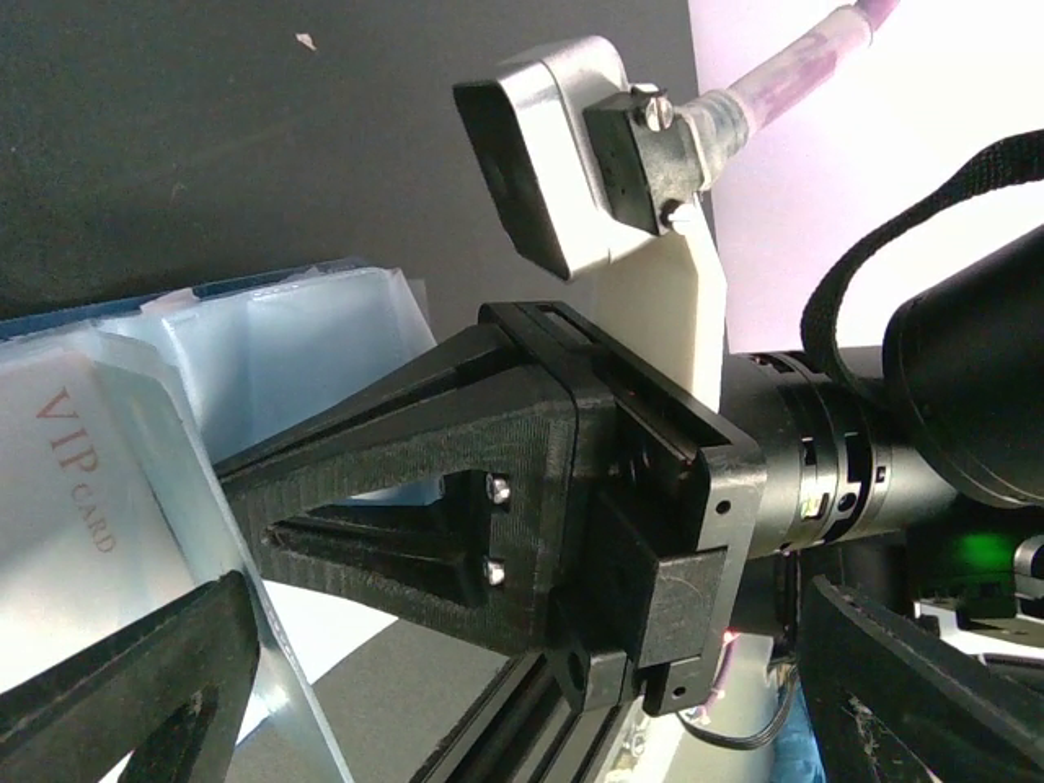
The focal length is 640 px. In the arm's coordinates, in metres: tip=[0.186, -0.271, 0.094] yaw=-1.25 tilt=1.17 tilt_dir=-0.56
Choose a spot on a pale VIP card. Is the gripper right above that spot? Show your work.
Pale VIP card: at (92, 561)
Spot straight below the gripper: (172, 582)
Error right in the picture ≈ -0.024 m
Error up in the picture ≈ 0.007 m
Picture right, in the arm's axes = (cos(yaw), sin(yaw)) = (cos(-1.25), sin(-1.25)) = (0.315, -0.949)
Picture up, in the arm's axes = (-sin(yaw), cos(yaw)) = (0.949, 0.315)
Move = error right × picture right + error up × picture up = -0.024 × (0.315, -0.949) + 0.007 × (0.949, 0.315) = (-0.001, 0.025) m
Target = tip + move = (0.186, -0.271) + (-0.001, 0.025) = (0.185, -0.246) m
Length of the move = √((-0.001)² + 0.025²) = 0.025 m
Lined up (within 0.02 m)? 0.025 ≥ 0.02, so no
